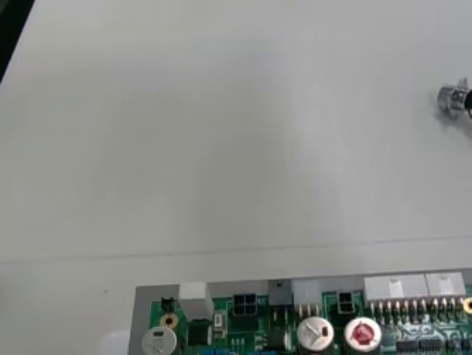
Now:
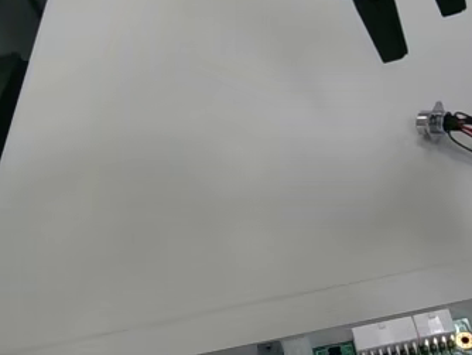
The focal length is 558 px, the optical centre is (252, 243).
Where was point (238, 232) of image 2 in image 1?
[245, 176]
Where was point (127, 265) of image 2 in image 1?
[129, 192]
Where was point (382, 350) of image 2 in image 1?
[391, 302]
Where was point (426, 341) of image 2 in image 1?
[435, 300]
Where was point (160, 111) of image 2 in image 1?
[179, 43]
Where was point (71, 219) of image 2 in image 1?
[76, 139]
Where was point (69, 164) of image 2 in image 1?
[80, 83]
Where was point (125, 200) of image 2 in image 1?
[133, 127]
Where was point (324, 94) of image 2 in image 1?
[349, 52]
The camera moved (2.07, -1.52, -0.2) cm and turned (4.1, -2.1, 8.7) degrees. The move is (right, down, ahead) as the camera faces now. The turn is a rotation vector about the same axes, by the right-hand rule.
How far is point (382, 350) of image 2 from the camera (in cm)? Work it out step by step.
In image 1: (391, 302)
Lens distortion: small
Corrected for the turn = (391, 302) rotated by (-4.1, 2.1, -8.7) degrees = (425, 320)
Shift in x = 425 - 382 = 43 px
Pixels from centre = 425 - 252 = 173 px
Depth = (focal length · move right - pixels from centre · move ahead) / shift = (558 · 2.07 - 173 · (-0.2)) / 43 = (1155.06 - (-34.6)) / 43 = 1189.66 / 43 = 27.7 cm
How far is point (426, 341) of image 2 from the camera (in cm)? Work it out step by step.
In image 1: (435, 300)
Lens distortion: small
Corrected for the turn = (435, 300) rotated by (-4.1, 2.1, -8.7) degrees = (469, 311)
Shift in x = 469 - 426 = 43 px
Pixels from centre = 469 - 252 = 217 px
Depth = (focal length · move right - pixels from centre · move ahead) / shift = (558 · 2.07 - 217 · (-0.2)) / 43 = (1155.06 - (-43.4)) / 43 = 1198.46 / 43 = 27.9 cm
